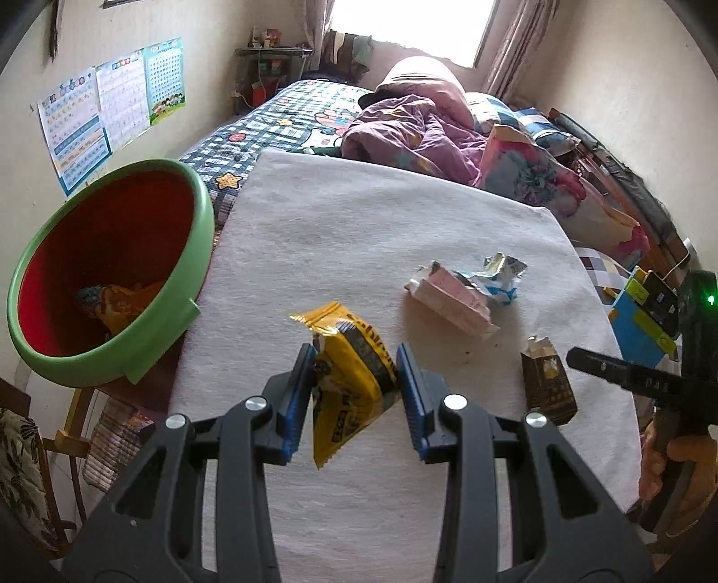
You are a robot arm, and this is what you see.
Tell which is farther away: the point at (x=232, y=72) or the point at (x=233, y=105). Tell me briefly.
The point at (x=233, y=105), it's more distant.
depth from camera for the point at (x=358, y=222)
Tell me briefly.
Depth: 0.30 meters.
What distance is the point at (x=479, y=116) from the camera at? Tell me briefly.
Estimated at 1.45 meters.
Depth estimate for the point at (x=438, y=230), please. Tell me briefly.
About 0.32 meters from the camera.
